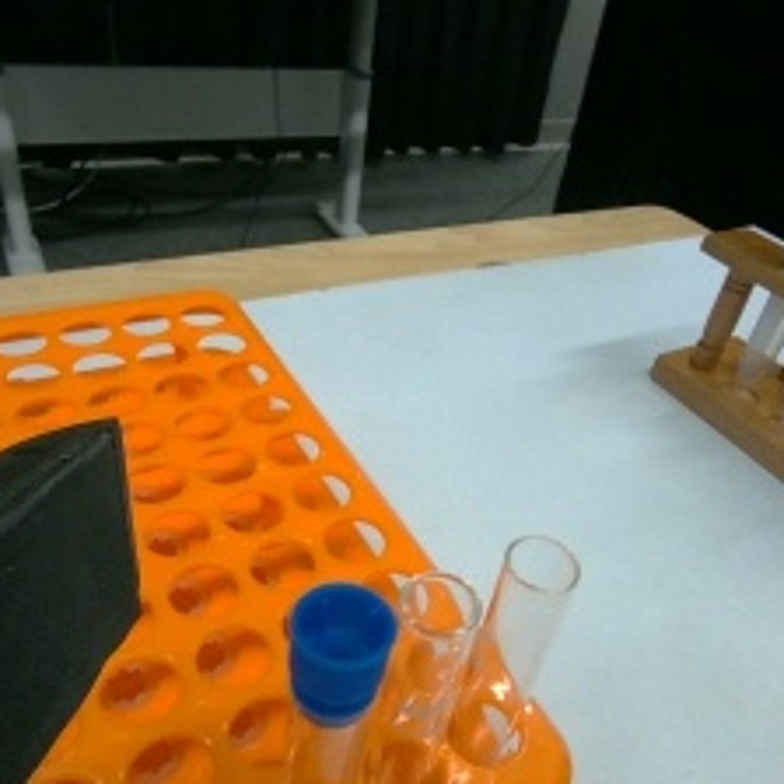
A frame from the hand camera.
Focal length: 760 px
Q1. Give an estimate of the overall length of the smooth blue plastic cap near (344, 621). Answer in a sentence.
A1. The actual length of the smooth blue plastic cap near (344, 621) is close to 2.1 centimetres.

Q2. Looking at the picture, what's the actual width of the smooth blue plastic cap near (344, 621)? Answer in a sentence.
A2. The width across the smooth blue plastic cap near (344, 621) works out to 1.4 centimetres.

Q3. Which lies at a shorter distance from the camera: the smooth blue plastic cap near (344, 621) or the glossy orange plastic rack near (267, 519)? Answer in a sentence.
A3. For the smooth blue plastic cap near (344, 621) versus the glossy orange plastic rack near (267, 519), closer to the camera is the smooth blue plastic cap.

